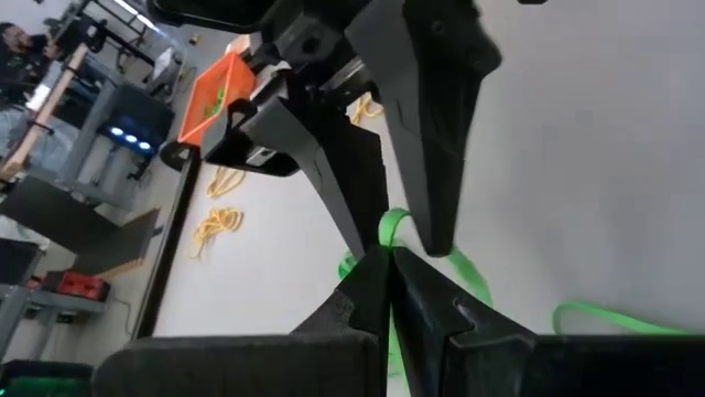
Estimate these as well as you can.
How much distance separates the camera from the surface at x=322, y=51? (in inches) Return JSON. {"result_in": 5.7}
The surface at x=647, y=167: less than 20 inches from camera? Return JSON. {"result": true}
What's the range from the camera to the surface at x=84, y=350? (in inches) Return JSON. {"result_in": 99.4}
please estimate depth for the surface at x=279, y=298
(in inches) Return JSON. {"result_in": 14.4}
Length of the straight line joining the surface at x=139, y=247 and the surface at x=279, y=298? (in inches) Return JSON. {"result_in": 110.6}
How far away from the viewer does the surface at x=505, y=125 sit? (in inches) Return JSON. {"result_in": 11.6}
Kindly provide the distance between the surface at x=505, y=125 and the surface at x=647, y=167. (in inches) Return JSON. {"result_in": 4.0}
At what distance from the camera does the surface at x=66, y=165 appear? (in inches) Return JSON. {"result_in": 112.8}
